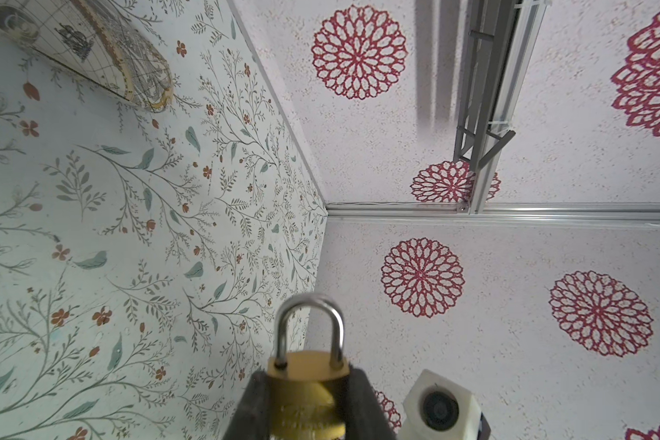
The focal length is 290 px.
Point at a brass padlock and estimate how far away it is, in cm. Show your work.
Pixel: (307, 374)
Endpoints: (268, 368), (349, 368)
Size in the image = 349 - 268 = 81 px
Actual size: about 2.4 cm
Depth = focal length * actual size / size in the image = 290 * 2.4 / 81 = 8.6 cm
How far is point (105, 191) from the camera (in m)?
0.279
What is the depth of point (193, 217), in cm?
38.5
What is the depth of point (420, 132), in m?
0.650
